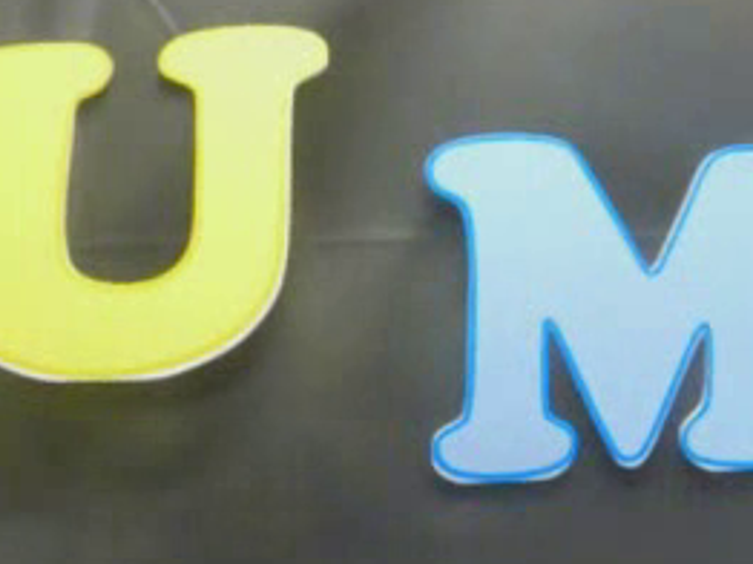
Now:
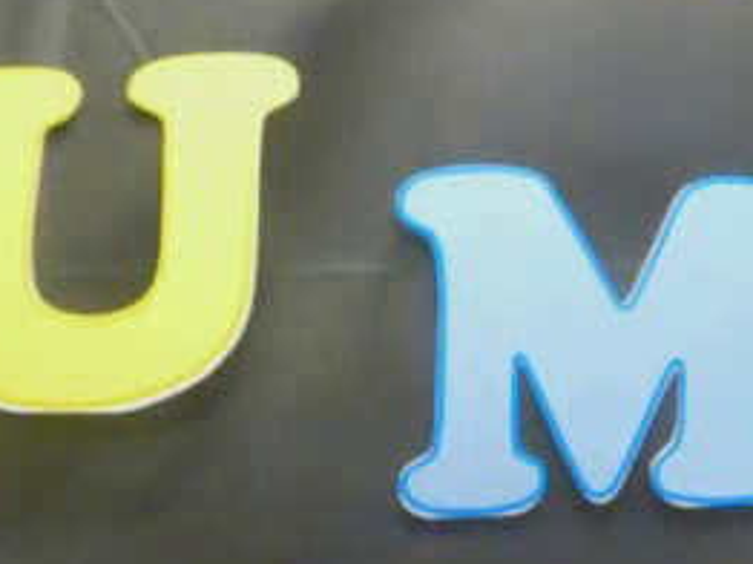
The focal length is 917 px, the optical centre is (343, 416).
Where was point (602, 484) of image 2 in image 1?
[632, 449]
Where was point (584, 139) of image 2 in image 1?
[609, 109]
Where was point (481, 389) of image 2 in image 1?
[512, 355]
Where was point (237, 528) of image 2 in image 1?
[272, 495]
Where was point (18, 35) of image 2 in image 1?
[47, 13]
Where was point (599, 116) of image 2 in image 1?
[623, 87]
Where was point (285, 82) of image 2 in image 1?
[315, 53]
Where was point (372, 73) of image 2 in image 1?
[398, 46]
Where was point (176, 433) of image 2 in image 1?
[209, 400]
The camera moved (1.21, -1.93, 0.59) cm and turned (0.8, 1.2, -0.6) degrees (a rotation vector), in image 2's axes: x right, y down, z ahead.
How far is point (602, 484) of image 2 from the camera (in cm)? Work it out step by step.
Same point in image 1: (632, 449)
Lens distortion: too large to triangulate
Depth ≈ 73.3 cm
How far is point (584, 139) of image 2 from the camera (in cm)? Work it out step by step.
Same point in image 1: (609, 109)
Lens distortion: too large to triangulate
Depth ≈ 72.0 cm
